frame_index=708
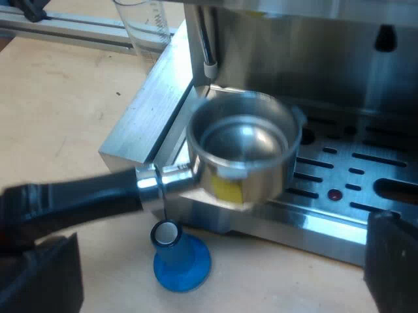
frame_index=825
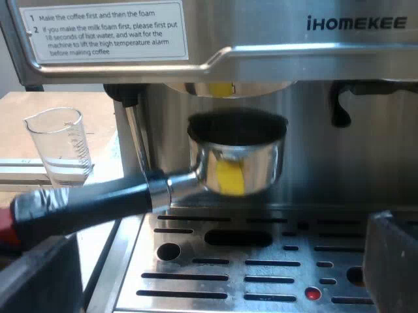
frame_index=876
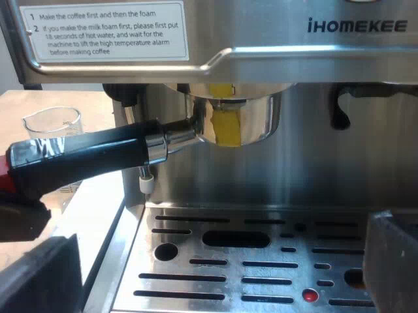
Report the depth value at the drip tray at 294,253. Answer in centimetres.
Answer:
31.9
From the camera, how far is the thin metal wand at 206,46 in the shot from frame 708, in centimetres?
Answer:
35.6
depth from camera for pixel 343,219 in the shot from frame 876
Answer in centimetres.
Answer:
34.8
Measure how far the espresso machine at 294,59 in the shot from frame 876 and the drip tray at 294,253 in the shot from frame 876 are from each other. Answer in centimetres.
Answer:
18.9
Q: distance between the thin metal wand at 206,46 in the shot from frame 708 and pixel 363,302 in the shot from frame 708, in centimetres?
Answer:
25.2
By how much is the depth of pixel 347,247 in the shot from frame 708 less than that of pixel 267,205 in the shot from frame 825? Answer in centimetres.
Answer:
5.9
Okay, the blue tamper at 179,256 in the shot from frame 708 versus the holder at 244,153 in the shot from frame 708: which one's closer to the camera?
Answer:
holder
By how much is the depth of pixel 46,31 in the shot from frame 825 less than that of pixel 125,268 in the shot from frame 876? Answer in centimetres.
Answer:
13.6
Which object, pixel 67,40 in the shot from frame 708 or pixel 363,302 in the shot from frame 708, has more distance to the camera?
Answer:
pixel 67,40 in the shot from frame 708
